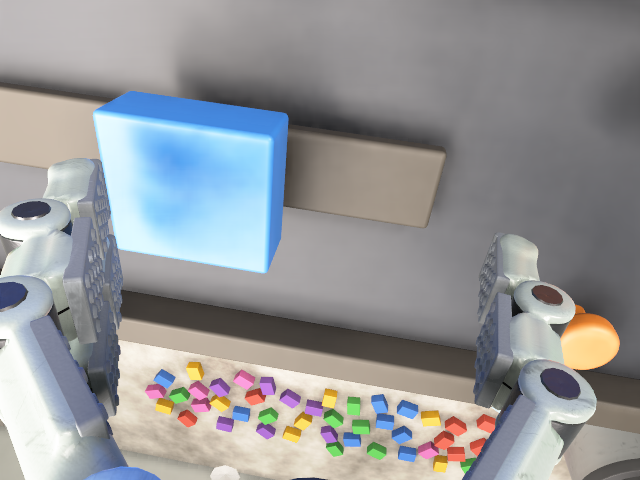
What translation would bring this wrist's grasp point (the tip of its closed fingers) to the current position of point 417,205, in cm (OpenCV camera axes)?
(4.5, -1.4, 4.0)

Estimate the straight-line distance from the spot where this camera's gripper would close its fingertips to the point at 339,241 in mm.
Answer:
72

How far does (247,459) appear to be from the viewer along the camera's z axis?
1.72 meters

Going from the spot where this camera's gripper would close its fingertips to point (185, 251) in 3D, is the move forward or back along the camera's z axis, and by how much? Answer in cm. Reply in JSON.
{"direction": "forward", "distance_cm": 2.4}

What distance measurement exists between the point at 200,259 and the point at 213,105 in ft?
0.18

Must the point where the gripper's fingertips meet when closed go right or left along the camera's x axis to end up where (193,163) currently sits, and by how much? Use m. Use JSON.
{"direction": "left", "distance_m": 0.037}

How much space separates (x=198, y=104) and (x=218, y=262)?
0.06 m

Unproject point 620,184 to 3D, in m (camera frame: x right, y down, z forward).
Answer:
(0.121, -0.022, 0.183)

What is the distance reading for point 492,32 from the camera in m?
0.16

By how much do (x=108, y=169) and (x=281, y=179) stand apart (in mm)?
60

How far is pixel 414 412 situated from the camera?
4.570 feet

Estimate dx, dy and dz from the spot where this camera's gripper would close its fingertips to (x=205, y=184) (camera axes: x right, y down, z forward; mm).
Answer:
(-34, -19, 8)

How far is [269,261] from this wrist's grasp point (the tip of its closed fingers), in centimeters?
2.9

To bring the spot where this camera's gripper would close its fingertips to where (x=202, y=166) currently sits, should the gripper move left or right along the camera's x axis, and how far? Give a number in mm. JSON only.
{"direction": "left", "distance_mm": 34}

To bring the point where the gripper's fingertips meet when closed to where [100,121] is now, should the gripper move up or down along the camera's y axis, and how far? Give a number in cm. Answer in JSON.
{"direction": "up", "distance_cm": 3.8}

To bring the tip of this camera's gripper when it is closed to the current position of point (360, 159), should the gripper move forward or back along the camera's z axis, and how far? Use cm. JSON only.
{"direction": "forward", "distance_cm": 3.2}

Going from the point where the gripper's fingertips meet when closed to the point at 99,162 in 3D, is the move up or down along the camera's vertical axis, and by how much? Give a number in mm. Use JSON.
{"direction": "up", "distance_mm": 22}

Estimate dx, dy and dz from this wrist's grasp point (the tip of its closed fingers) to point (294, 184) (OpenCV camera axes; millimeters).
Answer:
(-6, -23, 42)

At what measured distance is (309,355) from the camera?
23.0cm

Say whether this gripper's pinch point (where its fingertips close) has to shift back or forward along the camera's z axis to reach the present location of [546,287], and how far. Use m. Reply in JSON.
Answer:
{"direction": "back", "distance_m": 0.026}
